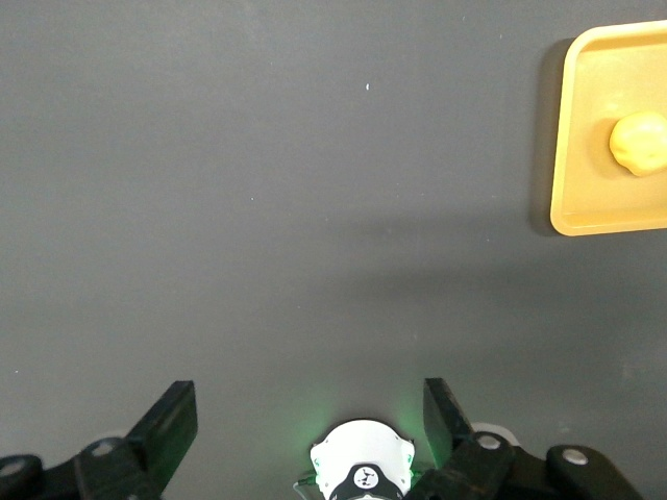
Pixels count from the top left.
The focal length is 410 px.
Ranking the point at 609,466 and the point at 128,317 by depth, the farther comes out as the point at 128,317.
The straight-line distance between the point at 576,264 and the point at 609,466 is 59.3 centimetres.
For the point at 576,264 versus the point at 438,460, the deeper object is the point at 576,264.
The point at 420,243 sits 59.6 centimetres from the camera.
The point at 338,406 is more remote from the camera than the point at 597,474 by 60.3 centimetres.
